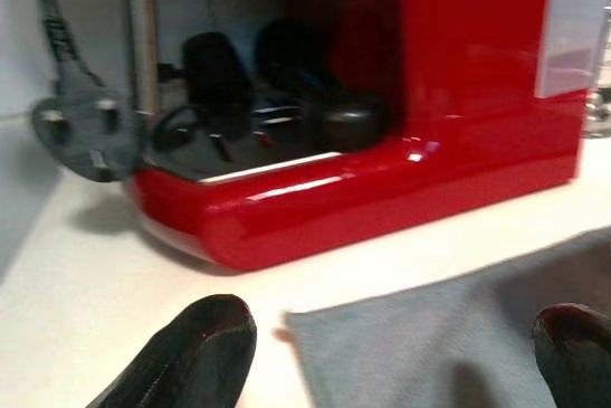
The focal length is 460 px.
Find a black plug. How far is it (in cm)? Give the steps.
Position in the image: (84, 125)
Edge pixels: (31, 126), (97, 76)
Apparent span = √((97 - 31)² + (126 - 76)²) = 83 px
True span ≈ 3.5 cm
Depth = focal length × true span / apparent span = 460 × 3.5 / 83 = 19.4 cm
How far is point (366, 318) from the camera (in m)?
0.167
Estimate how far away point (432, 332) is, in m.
0.157
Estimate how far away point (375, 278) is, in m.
0.194
